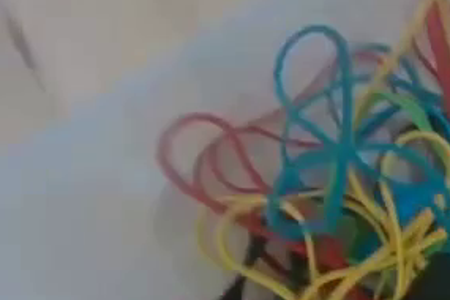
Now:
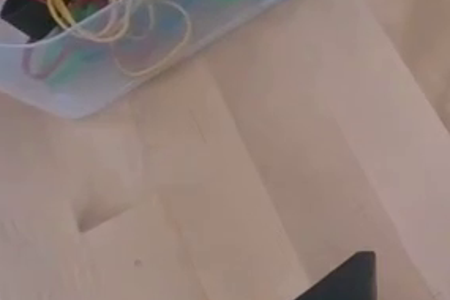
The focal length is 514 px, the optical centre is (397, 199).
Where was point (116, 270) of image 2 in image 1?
out of view
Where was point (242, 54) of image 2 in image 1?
out of view
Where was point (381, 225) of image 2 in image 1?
out of view
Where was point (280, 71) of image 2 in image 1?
out of view
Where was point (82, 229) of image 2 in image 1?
out of view
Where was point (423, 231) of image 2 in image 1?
out of view
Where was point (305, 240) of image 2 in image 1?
out of view
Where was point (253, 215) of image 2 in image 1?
out of view
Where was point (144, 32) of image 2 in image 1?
out of view
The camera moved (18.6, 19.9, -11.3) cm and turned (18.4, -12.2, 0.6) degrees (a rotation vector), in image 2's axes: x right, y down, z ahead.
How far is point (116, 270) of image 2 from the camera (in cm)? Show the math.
In image 1: out of view, so can't triangulate
Depth by eye ≈ 24.8 cm
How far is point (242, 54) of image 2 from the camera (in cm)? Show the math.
In image 1: out of view, so can't triangulate
Depth by eye ≈ 28.0 cm
